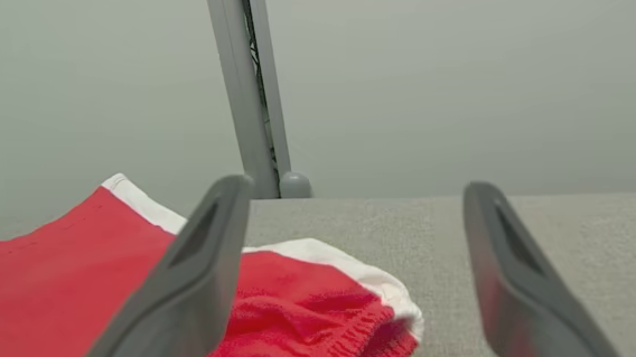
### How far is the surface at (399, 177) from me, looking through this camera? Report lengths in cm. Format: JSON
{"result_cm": 68.2}

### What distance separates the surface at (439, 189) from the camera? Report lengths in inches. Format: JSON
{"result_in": 26.8}

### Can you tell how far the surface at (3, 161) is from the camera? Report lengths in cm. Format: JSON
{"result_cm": 77.5}

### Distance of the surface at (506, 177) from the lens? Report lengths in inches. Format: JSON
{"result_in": 25.6}

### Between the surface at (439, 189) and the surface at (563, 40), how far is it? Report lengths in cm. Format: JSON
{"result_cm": 22.9}

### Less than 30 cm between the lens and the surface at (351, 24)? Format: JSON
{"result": false}

